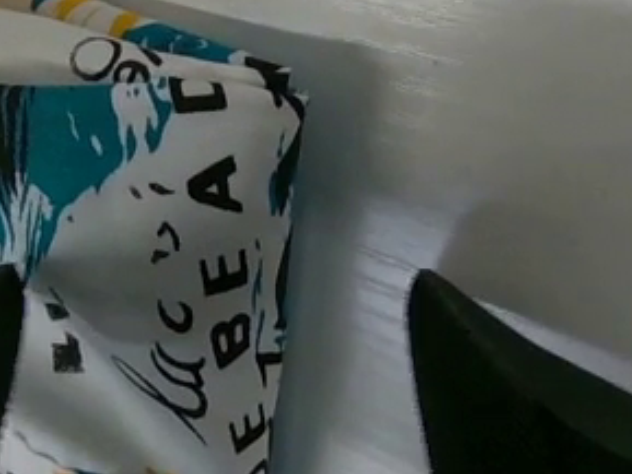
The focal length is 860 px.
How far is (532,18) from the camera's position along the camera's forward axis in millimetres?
128

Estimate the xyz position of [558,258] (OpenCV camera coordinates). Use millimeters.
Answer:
(38, 3, 140)

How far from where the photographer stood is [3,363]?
0.451 feet

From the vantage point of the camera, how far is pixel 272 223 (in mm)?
135

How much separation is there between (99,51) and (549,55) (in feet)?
0.226

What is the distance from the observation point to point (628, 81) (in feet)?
0.413

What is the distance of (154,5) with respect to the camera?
0.157 metres

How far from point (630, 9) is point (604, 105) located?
0.047ft

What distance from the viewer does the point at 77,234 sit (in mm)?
132

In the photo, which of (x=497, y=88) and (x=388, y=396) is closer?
(x=497, y=88)

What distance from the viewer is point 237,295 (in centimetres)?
13.9

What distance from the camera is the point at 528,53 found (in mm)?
130

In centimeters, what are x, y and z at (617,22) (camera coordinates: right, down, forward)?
(4.3, -3.1, 12.3)

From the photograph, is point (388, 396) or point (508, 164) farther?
point (388, 396)

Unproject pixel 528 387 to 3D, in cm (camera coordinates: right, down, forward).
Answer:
(2.3, 1.6, 9.6)

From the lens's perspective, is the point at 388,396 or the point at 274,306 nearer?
the point at 274,306

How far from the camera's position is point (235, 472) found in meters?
0.152

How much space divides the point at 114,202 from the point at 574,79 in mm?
71

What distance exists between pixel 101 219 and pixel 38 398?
0.133 feet

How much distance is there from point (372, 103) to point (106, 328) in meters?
0.058

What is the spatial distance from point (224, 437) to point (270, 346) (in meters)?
0.018
